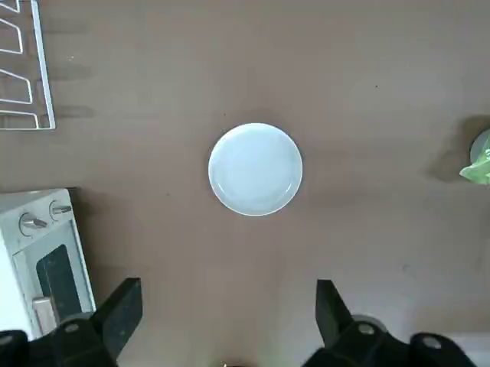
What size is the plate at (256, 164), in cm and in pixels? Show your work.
Real size ≈ 18.4 cm
Edge pixels: (208, 169), (302, 169)
Size in pixels = 302 − 208 = 94 px
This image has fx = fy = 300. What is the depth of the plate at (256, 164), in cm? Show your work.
Distance from the camera = focal length × real size / size in pixels = 300 × 18.4 / 94 = 58.7 cm
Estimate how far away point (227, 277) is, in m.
0.653
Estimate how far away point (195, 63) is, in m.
0.557
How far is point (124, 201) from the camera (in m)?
0.611
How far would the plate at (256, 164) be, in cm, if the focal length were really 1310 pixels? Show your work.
Distance from the camera = focal length × real size / size in pixels = 1310 × 18.4 / 94 = 256.4 cm
